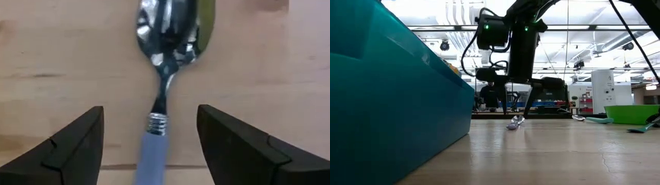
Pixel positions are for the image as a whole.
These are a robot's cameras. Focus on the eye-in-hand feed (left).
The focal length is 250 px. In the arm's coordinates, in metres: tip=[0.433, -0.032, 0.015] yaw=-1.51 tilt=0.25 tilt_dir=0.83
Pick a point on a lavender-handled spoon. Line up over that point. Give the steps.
Lavender-handled spoon: at (173, 25)
Where the gripper would land: (159, 106)
Error right in the image ≈ 0.007 m
Error up in the image ≈ 0.042 m
Image right, in the arm's axes = (cos(yaw), sin(yaw)) = (cos(-1.51), sin(-1.51)) = (0.061, -0.998)
Image up, in the arm's axes = (-sin(yaw), cos(yaw)) = (0.998, 0.061)
Move = error right · image right + error up · image up = 0.007 · (0.061, -0.998) + 0.042 · (0.998, 0.061) = (0.042, -0.004) m
Goal = tip + move = (0.433, -0.032) + (0.042, -0.004) = (0.475, -0.036) m
Distance to move = √(0.042² + (-0.004)²) = 0.042 m
Lined up to begin with (within 0.02 m)? 0.042 ≥ 0.02, so no
